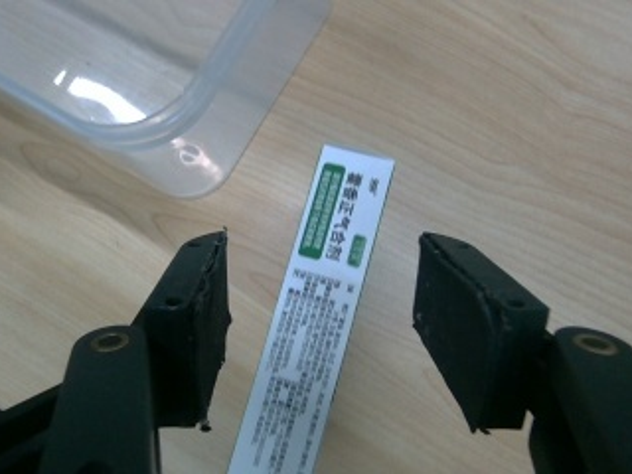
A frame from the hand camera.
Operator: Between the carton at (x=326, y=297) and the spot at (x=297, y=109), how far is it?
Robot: 5.9 inches or so.
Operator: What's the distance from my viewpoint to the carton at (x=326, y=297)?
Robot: Maybe 5.9 inches.
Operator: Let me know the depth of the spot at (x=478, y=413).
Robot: Approximately 3.0 inches.
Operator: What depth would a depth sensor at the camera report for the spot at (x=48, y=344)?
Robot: The depth is 9.1 inches.
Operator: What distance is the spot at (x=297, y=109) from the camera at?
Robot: It's roughly 10.4 inches from the lens.
